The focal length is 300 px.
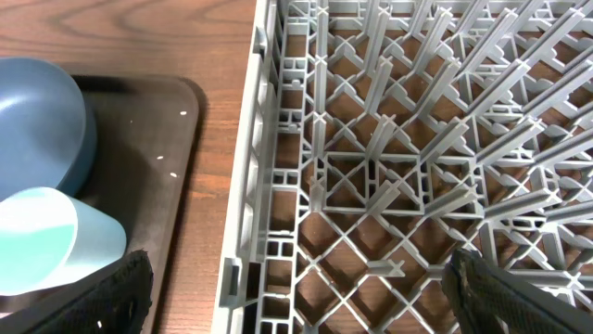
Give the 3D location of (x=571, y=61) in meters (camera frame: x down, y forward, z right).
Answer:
(-0.109, 0.312, 0.290)

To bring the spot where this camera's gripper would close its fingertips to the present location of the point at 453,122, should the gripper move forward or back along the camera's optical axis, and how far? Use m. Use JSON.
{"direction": "forward", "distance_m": 0.128}

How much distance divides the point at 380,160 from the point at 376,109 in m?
0.061

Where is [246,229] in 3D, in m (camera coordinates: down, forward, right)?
(0.047, 0.220, -0.035)

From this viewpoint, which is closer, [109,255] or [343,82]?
[109,255]

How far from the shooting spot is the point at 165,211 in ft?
0.991

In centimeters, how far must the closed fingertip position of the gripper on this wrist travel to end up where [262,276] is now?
18.2

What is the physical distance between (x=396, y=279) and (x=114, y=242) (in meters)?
0.257

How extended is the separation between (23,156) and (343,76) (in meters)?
0.367

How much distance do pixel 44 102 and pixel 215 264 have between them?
28.2cm

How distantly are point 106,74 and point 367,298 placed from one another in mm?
388

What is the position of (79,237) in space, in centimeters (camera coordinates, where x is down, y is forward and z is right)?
(5.2, 21.8, -15.7)

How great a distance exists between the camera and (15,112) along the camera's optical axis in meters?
0.351

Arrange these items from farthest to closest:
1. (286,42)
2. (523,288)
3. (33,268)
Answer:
(286,42)
(33,268)
(523,288)

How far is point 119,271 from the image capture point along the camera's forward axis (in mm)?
75

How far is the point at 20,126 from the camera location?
345 millimetres

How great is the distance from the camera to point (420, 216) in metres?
0.275

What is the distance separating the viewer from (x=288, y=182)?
296 millimetres

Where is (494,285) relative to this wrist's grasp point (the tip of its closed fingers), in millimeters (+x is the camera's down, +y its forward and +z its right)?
(-5, -21, 50)

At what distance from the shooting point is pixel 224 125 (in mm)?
334

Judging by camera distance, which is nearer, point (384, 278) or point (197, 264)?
point (384, 278)

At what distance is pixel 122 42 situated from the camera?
383 millimetres

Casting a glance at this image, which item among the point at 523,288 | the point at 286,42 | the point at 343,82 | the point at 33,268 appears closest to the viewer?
the point at 523,288

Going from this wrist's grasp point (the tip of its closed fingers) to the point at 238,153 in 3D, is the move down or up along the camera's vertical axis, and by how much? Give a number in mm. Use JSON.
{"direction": "up", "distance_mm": 43}

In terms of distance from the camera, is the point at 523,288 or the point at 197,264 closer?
the point at 523,288

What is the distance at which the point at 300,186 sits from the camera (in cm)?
29.0

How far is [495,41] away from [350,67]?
0.456 feet
